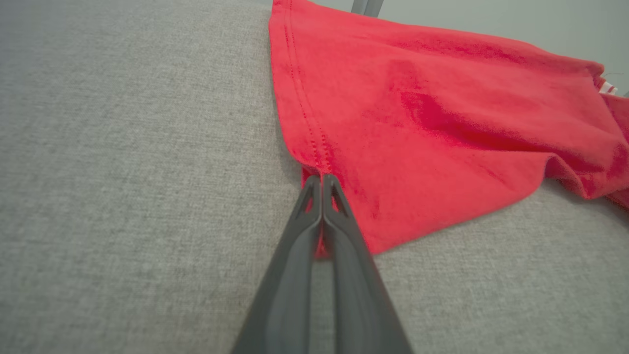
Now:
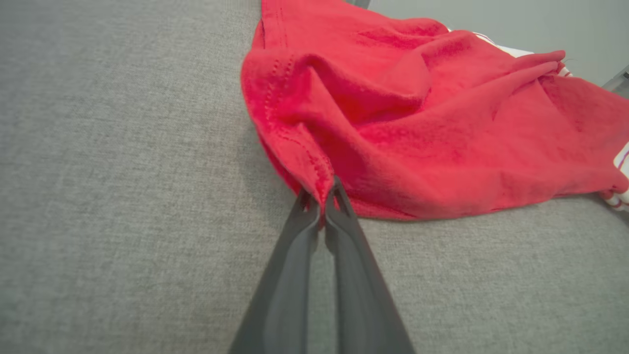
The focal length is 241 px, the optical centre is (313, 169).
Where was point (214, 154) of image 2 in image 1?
[184, 288]
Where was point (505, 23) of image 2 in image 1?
[527, 27]
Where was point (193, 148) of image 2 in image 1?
[155, 280]
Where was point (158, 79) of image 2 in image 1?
[116, 166]
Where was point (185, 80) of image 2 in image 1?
[152, 163]
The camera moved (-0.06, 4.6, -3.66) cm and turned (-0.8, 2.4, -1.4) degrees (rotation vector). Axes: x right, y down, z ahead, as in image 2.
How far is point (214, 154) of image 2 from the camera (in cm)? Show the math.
Same point in image 1: (184, 288)
Lens distortion: small
With the camera's turn undone = (184, 288) rotated by (0.8, -2.4, 1.4) degrees = (169, 283)
Shift in y = 283 - 154 = 129 px
Pixels from centre = 283 - 169 = 114 px
Depth = (focal length · move down - pixels from centre · move ahead) / shift = (241 · 4.6 - 114 · (-3.66)) / 129 = (1108.6 - (-417.24)) / 129 = 1525.84 / 129 = 11.8 cm
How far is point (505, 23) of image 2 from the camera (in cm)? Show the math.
Same point in image 1: (527, 27)
Lens distortion: too large to triangulate
Depth by eye ≈ 64.3 cm
